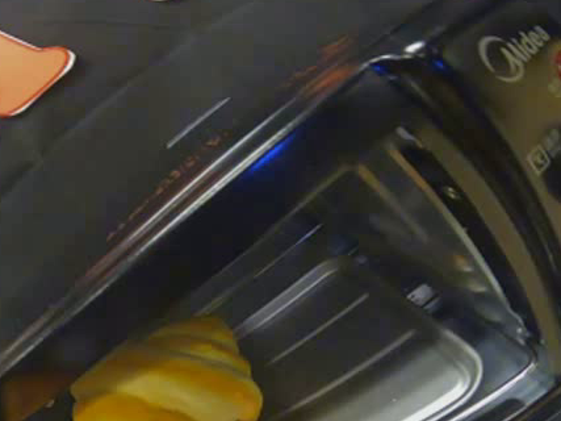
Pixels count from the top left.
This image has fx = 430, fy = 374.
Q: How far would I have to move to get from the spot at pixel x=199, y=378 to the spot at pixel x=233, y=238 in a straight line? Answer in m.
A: 0.065 meters
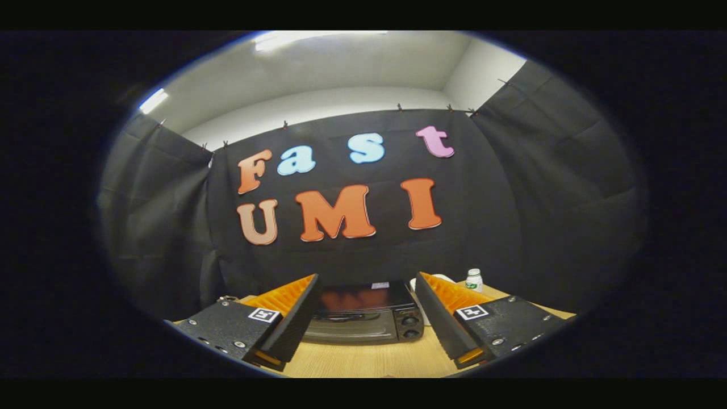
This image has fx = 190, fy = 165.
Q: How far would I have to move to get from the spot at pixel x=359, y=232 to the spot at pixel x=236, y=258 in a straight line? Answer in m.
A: 0.802 meters
